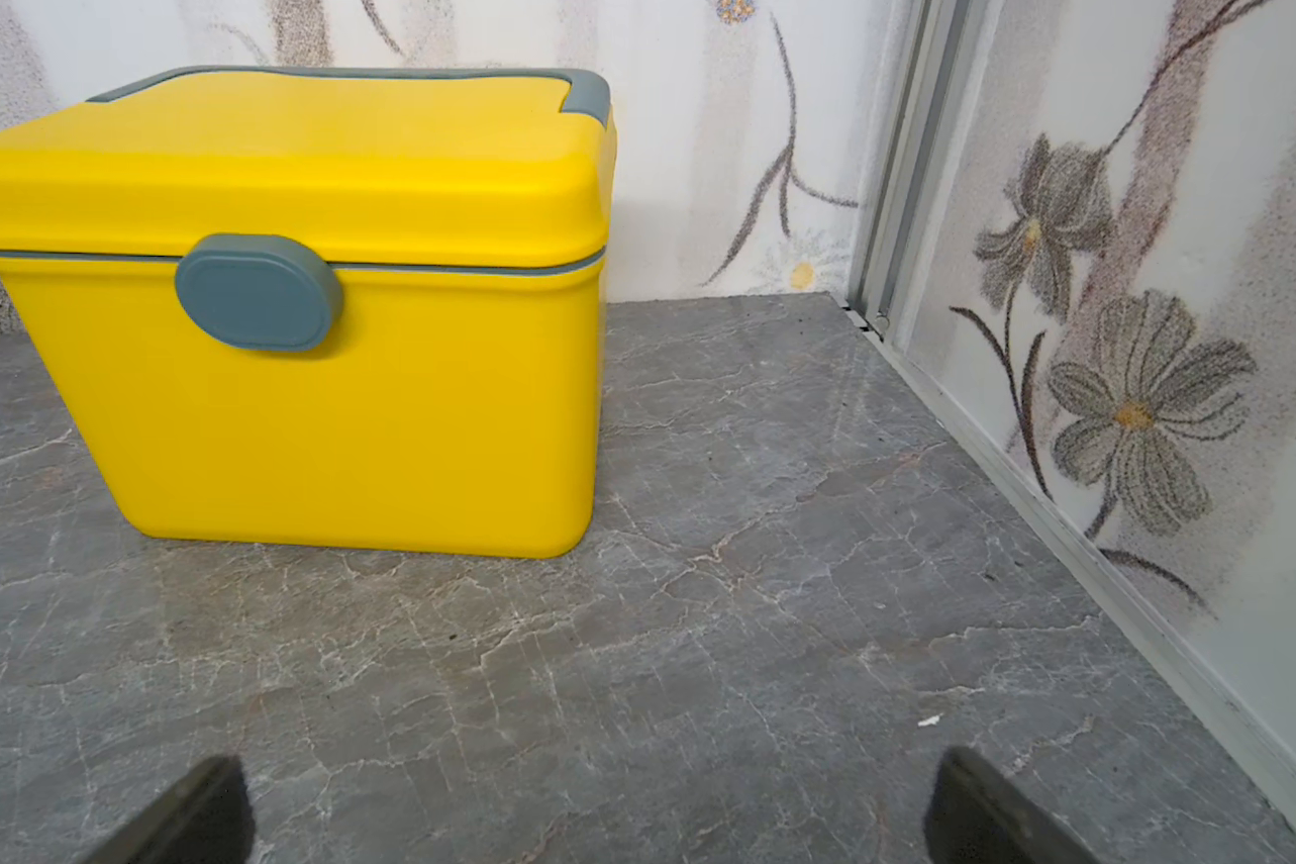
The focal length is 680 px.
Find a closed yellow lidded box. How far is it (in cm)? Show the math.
Pixel: (347, 411)
Opposite edges: (14, 302), (603, 315)
Size in the image = sqrt((603 - 14)**2 + (315 - 302)**2) = 589 px
True size ~ 19.7 cm
Depth = focal length * true size / size in the image = 680 * 19.7 / 589 = 22.7 cm
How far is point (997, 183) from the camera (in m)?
0.407
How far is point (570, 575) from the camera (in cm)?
27.2
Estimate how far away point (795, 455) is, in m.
0.337
